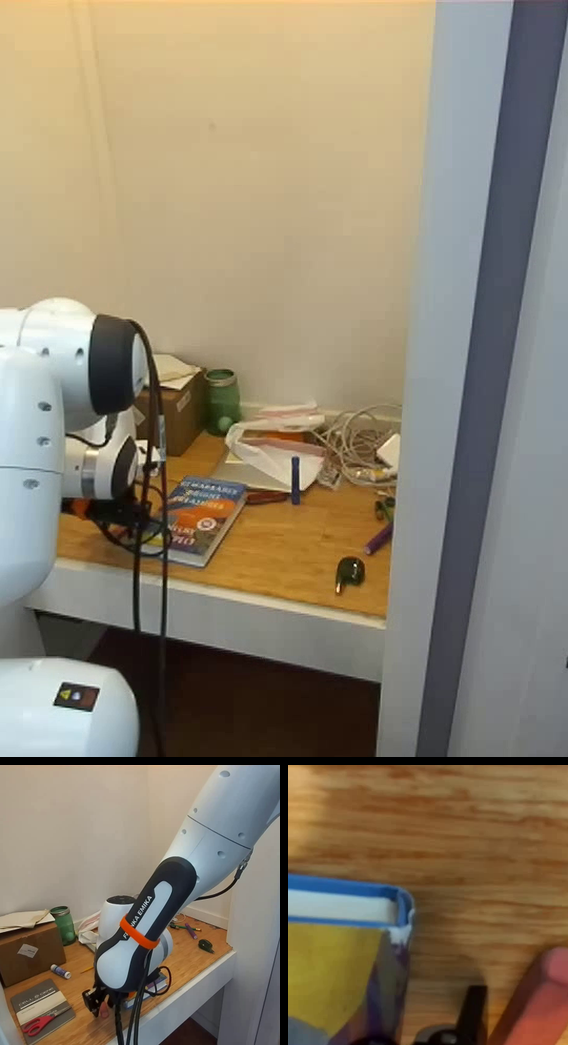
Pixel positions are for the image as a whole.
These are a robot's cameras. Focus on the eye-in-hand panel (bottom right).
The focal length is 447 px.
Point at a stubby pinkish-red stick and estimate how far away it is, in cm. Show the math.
Pixel: (539, 1018)
Endpoints: (514, 994), (567, 1027)
Size in the image = √((567 - 514)² + (1027 - 994)²) = 62 px
True size ≈ 2.2 cm
Depth = focal length × true size / size in the image = 447 × 2.2 / 62 = 15.9 cm
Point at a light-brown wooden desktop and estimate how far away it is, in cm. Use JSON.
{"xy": [501, 833], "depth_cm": 13.6}
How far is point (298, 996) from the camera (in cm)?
11.5
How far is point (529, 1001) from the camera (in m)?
0.154
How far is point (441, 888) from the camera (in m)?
0.142
